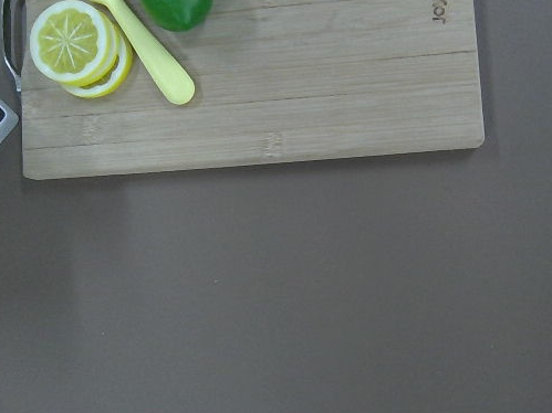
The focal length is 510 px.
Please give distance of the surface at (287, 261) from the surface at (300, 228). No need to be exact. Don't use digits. twenty-six millimetres
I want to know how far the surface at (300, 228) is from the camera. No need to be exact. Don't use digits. three hundred sixty-seven millimetres
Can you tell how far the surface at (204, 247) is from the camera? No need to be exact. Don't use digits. three hundred seventy-six millimetres
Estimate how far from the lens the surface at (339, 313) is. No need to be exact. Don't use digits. three hundred fifty-eight millimetres
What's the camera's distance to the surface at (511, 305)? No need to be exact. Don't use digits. three hundred forty-two millimetres
